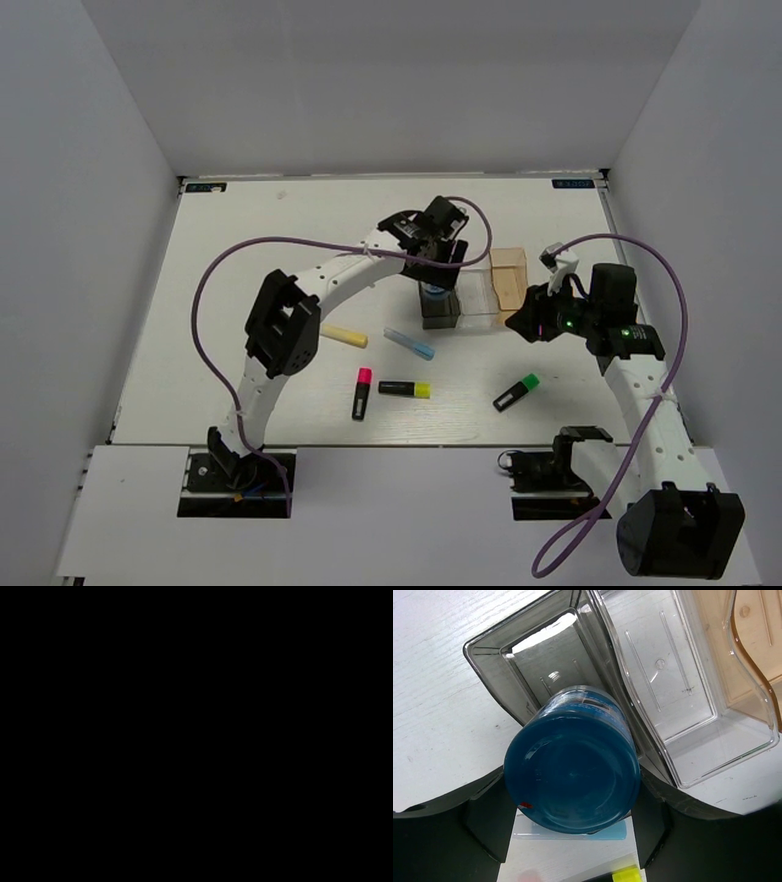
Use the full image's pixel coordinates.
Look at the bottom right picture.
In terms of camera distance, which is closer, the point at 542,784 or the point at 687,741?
the point at 542,784

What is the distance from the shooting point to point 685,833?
62mm

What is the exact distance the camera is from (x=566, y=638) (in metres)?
0.196

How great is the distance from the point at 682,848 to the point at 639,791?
0.156 ft

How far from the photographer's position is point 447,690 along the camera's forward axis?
204 millimetres

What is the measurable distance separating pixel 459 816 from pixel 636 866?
0.276 metres

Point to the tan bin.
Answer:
(751, 651)

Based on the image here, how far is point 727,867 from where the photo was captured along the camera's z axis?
1.97 inches

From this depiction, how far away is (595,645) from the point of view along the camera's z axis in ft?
0.653

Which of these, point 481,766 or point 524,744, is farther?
point 481,766

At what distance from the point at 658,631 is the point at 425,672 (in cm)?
19.9

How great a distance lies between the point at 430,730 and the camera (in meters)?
0.214

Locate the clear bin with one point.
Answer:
[660, 681]

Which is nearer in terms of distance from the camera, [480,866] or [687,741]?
[480,866]

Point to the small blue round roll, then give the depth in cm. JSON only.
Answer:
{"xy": [572, 766], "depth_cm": 10.9}

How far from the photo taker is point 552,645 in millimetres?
197

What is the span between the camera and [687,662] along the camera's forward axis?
8.31 inches

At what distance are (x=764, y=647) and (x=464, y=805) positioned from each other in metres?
0.263

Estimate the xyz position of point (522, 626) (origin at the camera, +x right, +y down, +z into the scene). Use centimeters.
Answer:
(-4.7, -8.7, 18.6)

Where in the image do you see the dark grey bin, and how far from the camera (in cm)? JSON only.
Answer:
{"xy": [491, 669], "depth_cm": 15.7}

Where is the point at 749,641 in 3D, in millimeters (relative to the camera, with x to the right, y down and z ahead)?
(147, -86, 208)
